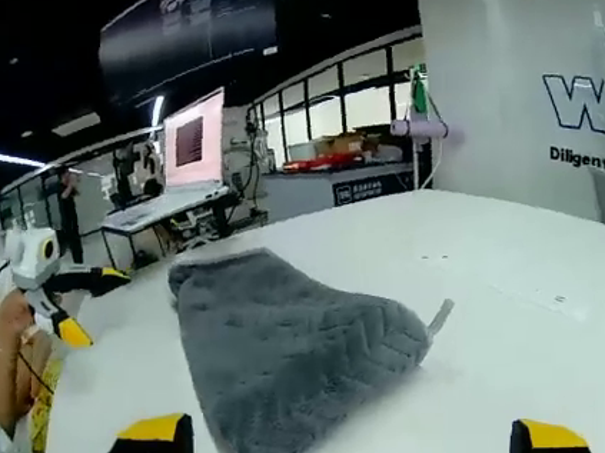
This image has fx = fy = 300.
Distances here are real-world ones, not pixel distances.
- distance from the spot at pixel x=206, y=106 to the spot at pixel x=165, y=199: 0.258 m
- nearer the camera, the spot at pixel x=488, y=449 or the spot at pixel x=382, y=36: the spot at pixel x=488, y=449
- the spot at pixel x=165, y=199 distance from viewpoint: 0.739 m
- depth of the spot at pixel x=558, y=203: 1.744 m
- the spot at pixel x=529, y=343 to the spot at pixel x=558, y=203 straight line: 2.364 m
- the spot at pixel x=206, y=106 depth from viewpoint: 0.685 m
